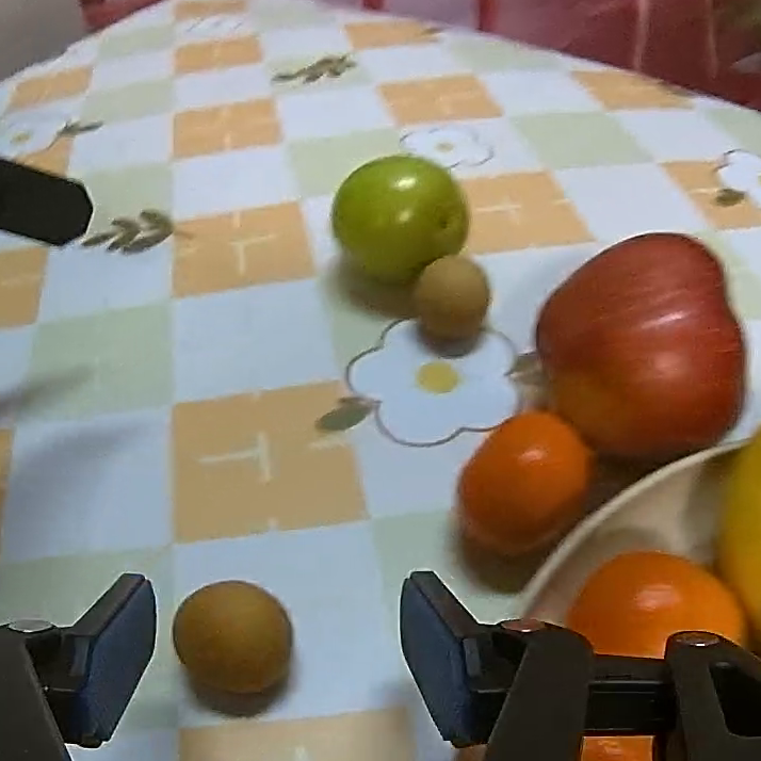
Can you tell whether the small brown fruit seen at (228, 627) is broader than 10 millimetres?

yep

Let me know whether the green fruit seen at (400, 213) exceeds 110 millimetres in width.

nope

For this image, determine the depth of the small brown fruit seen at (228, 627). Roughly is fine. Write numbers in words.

one hundred seventy-three millimetres

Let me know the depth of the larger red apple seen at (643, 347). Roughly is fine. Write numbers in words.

one hundred seventy-seven millimetres

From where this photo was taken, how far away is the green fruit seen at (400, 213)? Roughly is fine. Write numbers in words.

two hundred fifty-four millimetres

